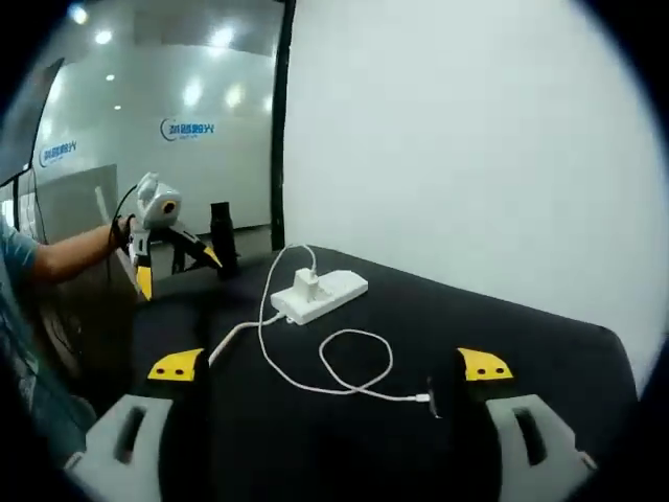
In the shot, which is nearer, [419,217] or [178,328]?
[178,328]

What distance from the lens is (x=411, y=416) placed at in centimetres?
19.2

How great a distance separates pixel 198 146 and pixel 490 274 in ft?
3.671

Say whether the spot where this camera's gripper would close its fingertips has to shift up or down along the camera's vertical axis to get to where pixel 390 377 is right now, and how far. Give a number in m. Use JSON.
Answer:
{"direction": "down", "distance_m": 0.117}

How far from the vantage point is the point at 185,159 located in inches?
27.79

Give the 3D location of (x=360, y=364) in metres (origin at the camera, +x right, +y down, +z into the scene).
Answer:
(0.039, 0.164, 0.290)

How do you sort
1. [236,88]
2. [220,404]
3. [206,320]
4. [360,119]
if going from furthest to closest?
1. [236,88]
2. [360,119]
3. [206,320]
4. [220,404]

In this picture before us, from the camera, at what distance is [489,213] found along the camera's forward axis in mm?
433

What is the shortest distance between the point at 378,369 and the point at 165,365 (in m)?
0.279

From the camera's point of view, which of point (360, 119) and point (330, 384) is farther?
point (360, 119)

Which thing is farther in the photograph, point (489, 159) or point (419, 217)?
point (419, 217)

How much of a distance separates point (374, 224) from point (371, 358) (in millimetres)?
474

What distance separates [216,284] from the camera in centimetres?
53.0

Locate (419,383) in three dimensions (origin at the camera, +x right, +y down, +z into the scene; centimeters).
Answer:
(11.7, 17.8, 24.4)

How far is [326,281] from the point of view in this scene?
494 millimetres

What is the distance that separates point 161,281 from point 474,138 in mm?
949

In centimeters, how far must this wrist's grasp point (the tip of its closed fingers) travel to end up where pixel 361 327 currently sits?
26.9

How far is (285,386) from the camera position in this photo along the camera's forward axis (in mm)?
246

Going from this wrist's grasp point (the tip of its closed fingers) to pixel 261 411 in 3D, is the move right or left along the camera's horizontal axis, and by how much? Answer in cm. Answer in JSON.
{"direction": "left", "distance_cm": 9.5}

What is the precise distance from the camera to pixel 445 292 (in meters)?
0.502

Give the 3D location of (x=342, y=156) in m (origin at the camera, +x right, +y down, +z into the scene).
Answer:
(0.033, -0.337, 0.735)

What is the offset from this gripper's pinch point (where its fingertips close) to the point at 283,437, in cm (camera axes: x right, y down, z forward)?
(-6.4, 14.3, 4.1)

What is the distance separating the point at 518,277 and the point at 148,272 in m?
0.740

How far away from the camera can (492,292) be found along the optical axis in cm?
45.7

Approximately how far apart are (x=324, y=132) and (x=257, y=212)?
0.503 meters

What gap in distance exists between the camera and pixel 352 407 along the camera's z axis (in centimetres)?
21.5

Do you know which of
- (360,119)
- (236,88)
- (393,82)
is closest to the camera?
(393,82)
